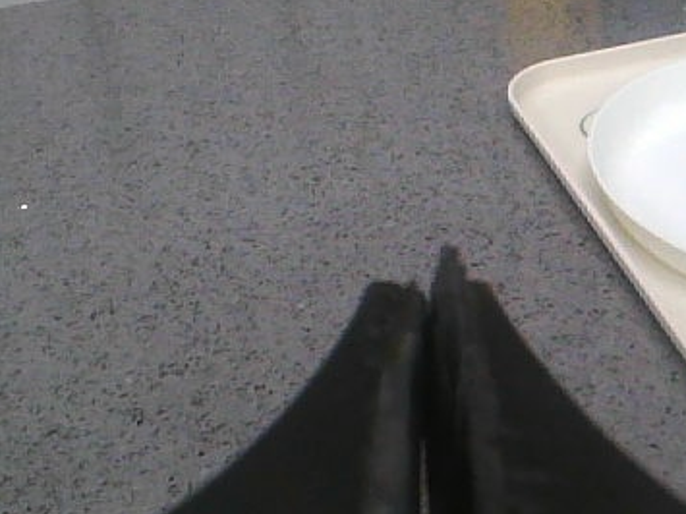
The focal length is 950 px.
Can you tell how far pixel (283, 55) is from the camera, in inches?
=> 22.4
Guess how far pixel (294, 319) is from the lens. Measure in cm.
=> 36.8
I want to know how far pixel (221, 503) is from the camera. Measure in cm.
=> 7.3
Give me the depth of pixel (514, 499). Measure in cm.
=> 7.3
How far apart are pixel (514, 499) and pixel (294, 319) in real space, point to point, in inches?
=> 11.7
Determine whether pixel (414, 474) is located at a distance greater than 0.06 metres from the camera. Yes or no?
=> Yes
